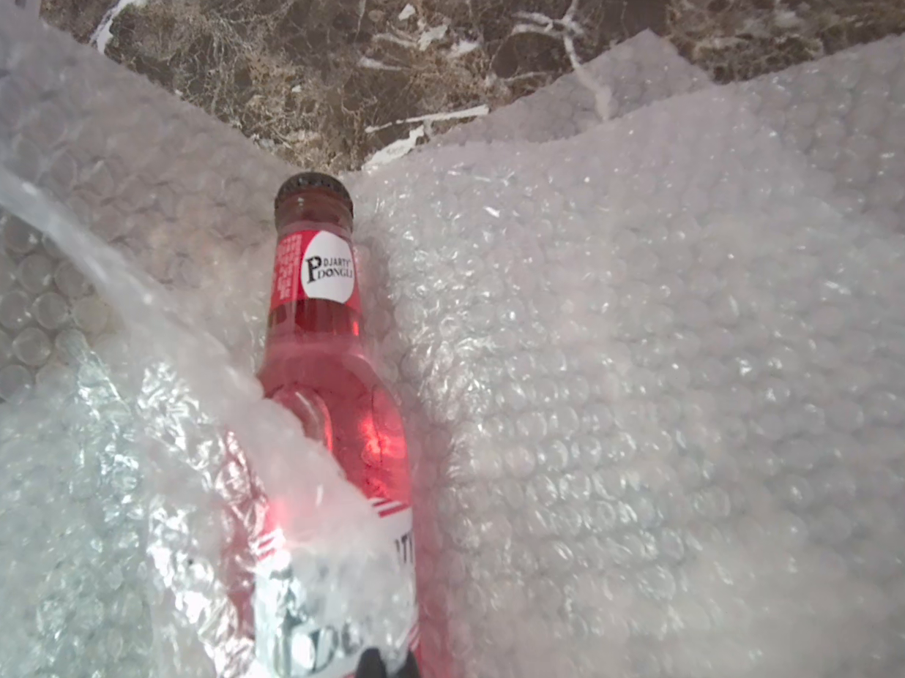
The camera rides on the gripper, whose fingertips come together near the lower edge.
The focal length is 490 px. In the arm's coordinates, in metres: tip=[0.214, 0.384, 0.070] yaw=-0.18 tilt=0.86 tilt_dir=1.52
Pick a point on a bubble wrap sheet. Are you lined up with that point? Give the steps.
Bubble wrap sheet: at (732, 331)
Going straight down, the gripper lands at: (416, 652)
Offset right in the picture ≈ 0.111 m
Offset up in the picture ≈ 0.094 m
Picture right, in the arm's axes = (cos(yaw), sin(yaw)) = (cos(-0.18), sin(-0.18)) = (0.984, -0.179)
Picture up, in the arm's axes = (-sin(yaw), cos(yaw)) = (0.179, 0.984)
Move = offset right * picture right + offset up * picture up = 0.111 * (0.984, -0.179) + 0.094 * (0.179, 0.984) = (0.126, 0.073) m
Target = tip + move = (0.214, 0.384) + (0.126, 0.073) = (0.340, 0.457) m
Distance to move = sqrt(0.126^2 + 0.073^2) = 0.146 m
Lined up (within 0.02 m)? 0.146 >= 0.02, so no
